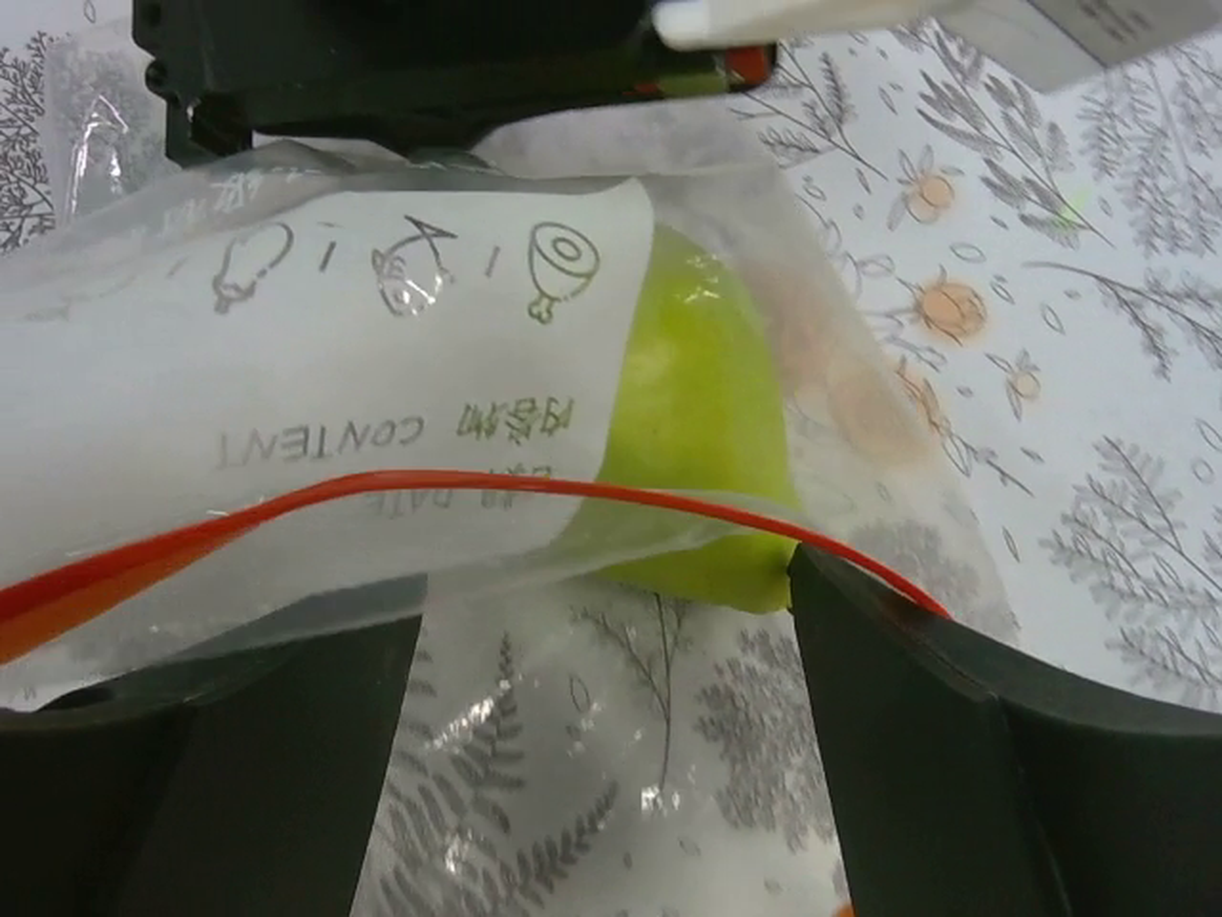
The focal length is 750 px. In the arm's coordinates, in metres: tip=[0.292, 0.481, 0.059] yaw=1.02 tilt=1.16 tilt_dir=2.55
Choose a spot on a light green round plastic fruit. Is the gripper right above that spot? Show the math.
Light green round plastic fruit: pixel (697, 430)
Going straight down, the gripper lands at: (593, 588)
Error right in the image ≈ 0.014 m
Error up in the image ≈ 0.019 m
Image right, in the arm's axes = (cos(yaw), sin(yaw)) = (cos(1.02), sin(1.02)) = (0.523, 0.852)
Image up, in the arm's axes = (-sin(yaw), cos(yaw)) = (-0.852, 0.523)
Move = error right × image right + error up × image up = 0.014 × (0.523, 0.852) + 0.019 × (-0.852, 0.523) = (-0.009, 0.022) m
New position = tip + move = (0.292, 0.481) + (-0.009, 0.022) = (0.283, 0.503) m
Distance to move = √((-0.009)² + 0.022²) = 0.024 m
Lined up (within 0.02 m)? 0.024 ≥ 0.02, so no
